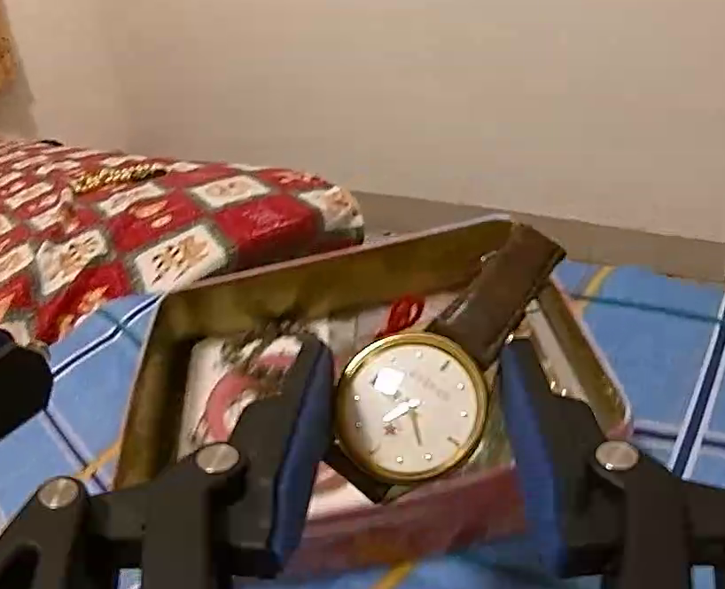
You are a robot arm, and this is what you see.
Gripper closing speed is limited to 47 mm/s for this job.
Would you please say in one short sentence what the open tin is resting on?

The open tin is resting on a blue plaid cloth.

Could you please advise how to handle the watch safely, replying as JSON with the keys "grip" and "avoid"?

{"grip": "hold gently by the edges of the case or by the strap", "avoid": "pressing on or scratching the glass face"}

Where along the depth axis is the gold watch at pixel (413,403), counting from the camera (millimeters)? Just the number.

112

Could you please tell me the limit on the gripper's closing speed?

47 mm/s

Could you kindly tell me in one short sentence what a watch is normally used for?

It is normally used for telling the time.

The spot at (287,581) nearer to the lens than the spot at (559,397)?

No

